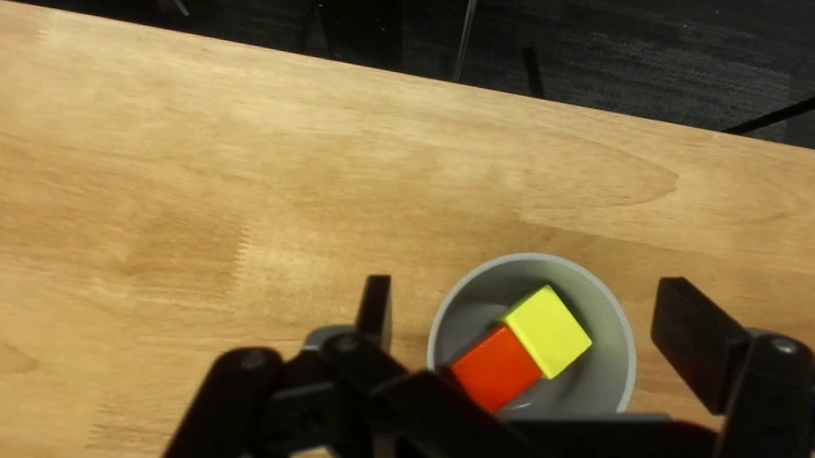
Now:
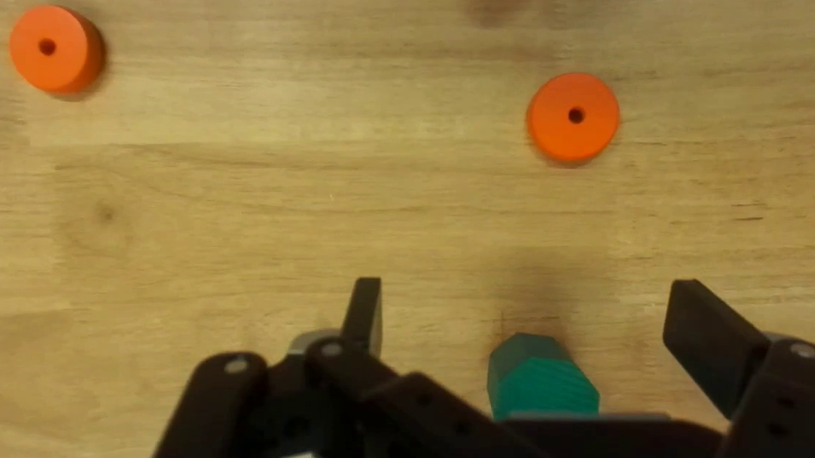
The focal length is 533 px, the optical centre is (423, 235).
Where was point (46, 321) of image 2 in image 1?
out of view
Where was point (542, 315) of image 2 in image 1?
out of view
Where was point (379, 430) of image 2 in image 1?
on the gripper
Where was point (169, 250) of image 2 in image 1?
out of view
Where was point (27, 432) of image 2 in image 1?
out of view
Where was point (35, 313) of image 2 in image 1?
out of view
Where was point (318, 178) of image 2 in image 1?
out of view
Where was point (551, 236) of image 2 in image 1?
out of view
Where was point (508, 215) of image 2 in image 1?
out of view
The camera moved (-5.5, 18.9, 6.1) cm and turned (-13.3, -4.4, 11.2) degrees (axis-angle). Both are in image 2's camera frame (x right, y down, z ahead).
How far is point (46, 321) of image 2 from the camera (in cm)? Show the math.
Match in image 1: out of view, so can't triangulate
Depth by eye ~ 25.0 cm
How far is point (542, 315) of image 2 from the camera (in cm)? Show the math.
Match in image 1: out of view, so can't triangulate
Depth by eye ~ 24.1 cm
